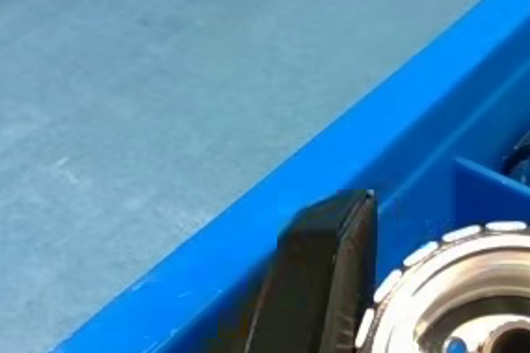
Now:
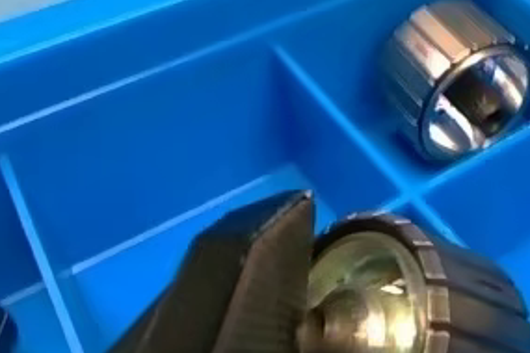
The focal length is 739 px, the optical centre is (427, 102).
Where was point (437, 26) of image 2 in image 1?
moved
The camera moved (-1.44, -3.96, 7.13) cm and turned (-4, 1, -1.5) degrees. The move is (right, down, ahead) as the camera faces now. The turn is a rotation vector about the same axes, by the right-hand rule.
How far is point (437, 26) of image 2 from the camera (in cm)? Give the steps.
Same point in image 1: it moved, so can't triangulate
Depth ≈ 18.0 cm
